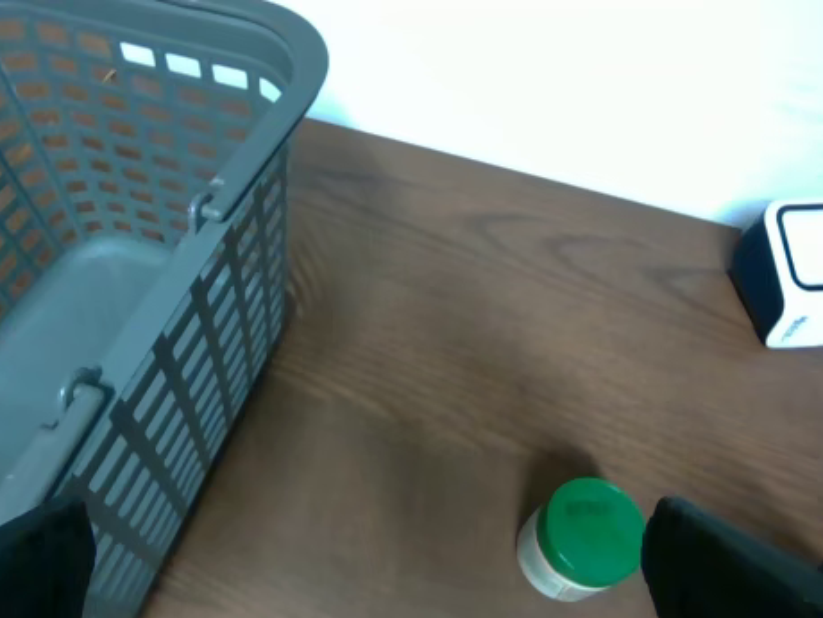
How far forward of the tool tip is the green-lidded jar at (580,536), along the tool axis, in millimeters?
Roughly 204 mm ahead of the tips.
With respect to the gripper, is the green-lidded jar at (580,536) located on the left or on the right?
Right, that's it.
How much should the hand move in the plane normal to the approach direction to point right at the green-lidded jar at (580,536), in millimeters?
Move the gripper 140 mm right and 216 mm down.
